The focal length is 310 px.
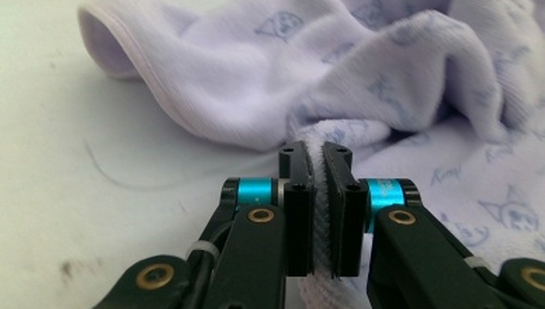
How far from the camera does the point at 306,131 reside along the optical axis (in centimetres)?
11.8

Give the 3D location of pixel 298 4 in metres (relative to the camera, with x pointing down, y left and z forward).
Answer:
(-0.087, -0.015, 0.176)

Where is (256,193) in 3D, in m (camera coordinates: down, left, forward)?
(0.011, 0.004, 0.084)

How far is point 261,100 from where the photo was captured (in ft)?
0.439

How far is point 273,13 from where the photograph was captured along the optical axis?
174 millimetres

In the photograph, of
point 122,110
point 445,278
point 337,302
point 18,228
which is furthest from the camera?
point 122,110

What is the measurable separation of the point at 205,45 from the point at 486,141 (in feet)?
0.506

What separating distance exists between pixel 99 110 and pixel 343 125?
117 mm

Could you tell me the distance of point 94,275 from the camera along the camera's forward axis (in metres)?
0.106

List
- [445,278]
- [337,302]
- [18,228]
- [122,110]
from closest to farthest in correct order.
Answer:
[445,278]
[337,302]
[18,228]
[122,110]

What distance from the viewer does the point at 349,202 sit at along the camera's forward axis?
0.076 metres

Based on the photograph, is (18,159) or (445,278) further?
(18,159)

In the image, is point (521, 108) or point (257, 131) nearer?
point (257, 131)

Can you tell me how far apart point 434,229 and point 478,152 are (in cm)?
11.5

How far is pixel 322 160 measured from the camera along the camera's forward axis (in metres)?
0.099

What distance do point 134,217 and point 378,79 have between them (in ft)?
0.382

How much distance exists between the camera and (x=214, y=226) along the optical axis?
2.90 inches

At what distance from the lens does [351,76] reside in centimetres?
13.3

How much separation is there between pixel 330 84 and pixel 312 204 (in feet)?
0.229

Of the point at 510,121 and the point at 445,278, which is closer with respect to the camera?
the point at 445,278

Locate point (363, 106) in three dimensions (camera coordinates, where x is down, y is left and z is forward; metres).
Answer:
(-0.021, -0.040, 0.132)

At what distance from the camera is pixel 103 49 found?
0.139m

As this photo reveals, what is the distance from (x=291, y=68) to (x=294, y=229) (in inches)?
3.79
